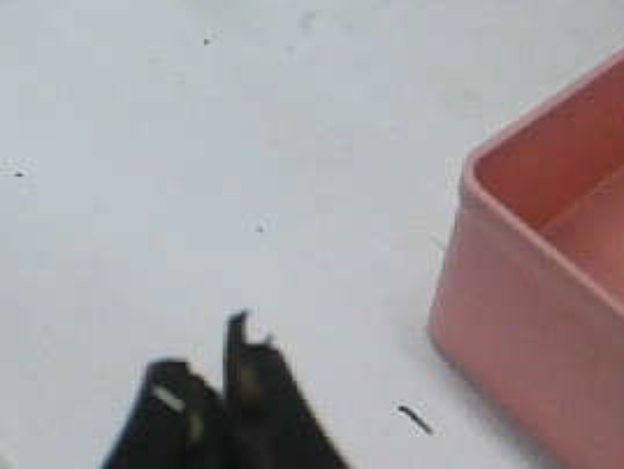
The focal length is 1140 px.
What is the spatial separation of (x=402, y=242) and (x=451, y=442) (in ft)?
0.300

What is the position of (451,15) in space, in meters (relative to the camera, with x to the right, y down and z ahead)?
(0.072, -0.114, 0.596)

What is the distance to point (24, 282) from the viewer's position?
1.511ft

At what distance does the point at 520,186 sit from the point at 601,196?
0.292 feet

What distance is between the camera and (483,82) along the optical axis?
22.49 inches

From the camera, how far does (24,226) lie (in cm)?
47.6

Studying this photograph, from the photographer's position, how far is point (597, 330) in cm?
38.6

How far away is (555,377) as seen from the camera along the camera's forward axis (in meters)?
0.421

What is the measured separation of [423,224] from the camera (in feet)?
1.685

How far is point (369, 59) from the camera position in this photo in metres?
0.570

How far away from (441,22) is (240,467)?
52.1cm

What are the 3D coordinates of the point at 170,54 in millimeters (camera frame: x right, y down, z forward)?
(-68, -87, 547)

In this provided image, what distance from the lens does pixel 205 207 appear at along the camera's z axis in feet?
1.635

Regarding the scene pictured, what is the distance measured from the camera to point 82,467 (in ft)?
1.384

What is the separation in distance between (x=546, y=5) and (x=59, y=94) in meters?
0.263

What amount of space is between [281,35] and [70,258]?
6.69 inches

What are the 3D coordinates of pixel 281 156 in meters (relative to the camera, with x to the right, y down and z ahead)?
(-0.014, -0.036, 0.523)

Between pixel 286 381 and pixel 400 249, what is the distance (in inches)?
15.76
